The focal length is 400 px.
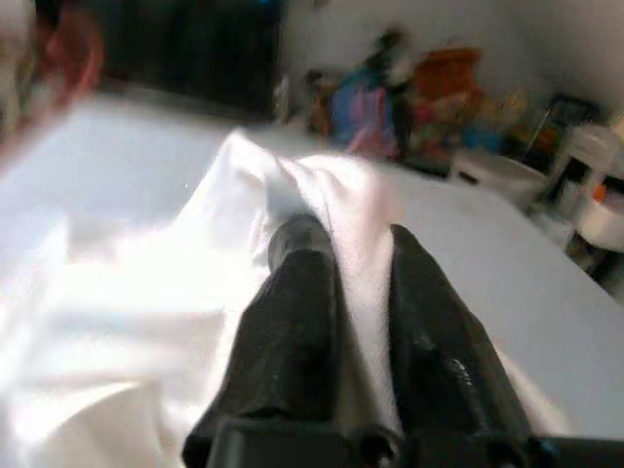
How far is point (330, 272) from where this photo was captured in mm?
66

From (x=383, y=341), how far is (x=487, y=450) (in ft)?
0.084

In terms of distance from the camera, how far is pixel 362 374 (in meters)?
0.064

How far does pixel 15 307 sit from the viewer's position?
9.50 inches

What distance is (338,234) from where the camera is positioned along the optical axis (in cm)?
7.7

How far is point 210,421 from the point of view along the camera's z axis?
2.98 inches

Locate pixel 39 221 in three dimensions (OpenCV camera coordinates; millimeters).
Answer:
(-247, -8, 360)

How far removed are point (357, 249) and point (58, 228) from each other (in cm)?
36.8

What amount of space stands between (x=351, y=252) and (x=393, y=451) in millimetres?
33

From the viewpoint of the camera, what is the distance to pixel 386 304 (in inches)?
2.63

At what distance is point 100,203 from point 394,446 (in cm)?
42.4

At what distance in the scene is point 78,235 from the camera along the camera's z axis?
348 millimetres

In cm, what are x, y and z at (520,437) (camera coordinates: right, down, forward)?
(3.6, 3.6, 6.8)

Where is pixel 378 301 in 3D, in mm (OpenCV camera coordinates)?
(12, 12, 67)

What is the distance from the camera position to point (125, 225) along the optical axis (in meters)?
0.382

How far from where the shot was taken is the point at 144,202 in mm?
432

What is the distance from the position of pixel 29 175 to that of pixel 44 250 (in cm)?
15.9
